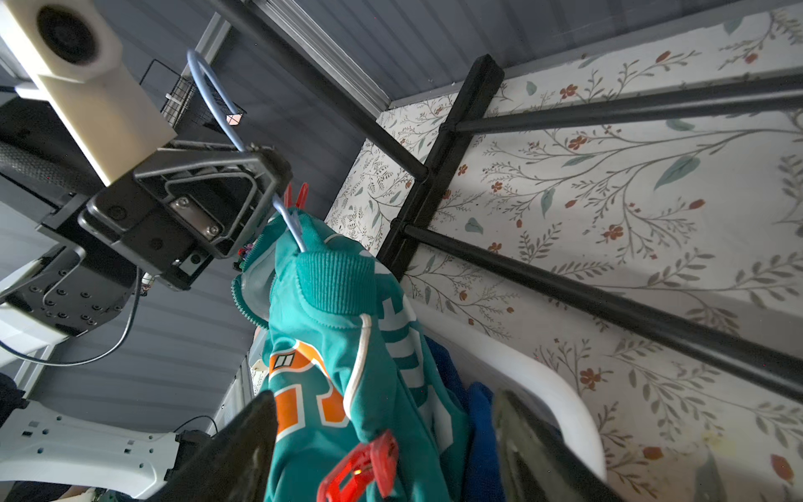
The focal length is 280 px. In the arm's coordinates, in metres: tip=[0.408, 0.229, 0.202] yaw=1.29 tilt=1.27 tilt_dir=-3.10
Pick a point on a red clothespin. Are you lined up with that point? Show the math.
Red clothespin: at (372, 461)
Where the gripper would land if lowered straight down: (579, 451)
Offset right in the image ≈ -0.039 m
Offset up in the image ≈ -0.012 m
Image right, in the arm's axes = (cos(yaw), sin(yaw)) = (cos(1.29), sin(1.29)) = (0.277, 0.961)
Image up, in the arm's axes = (-sin(yaw), cos(yaw)) = (-0.961, 0.277)
Move = offset right × image right + offset up × image up = -0.039 × (0.277, 0.961) + (-0.012) × (-0.961, 0.277) = (0.001, -0.041) m
Goal = tip + move = (0.408, 0.229) + (0.001, -0.041) = (0.409, 0.188) m
Distance to move = √(0.001² + (-0.041)²) = 0.041 m
Lined up (within 0.02 m)? 0.041 ≥ 0.02, so no
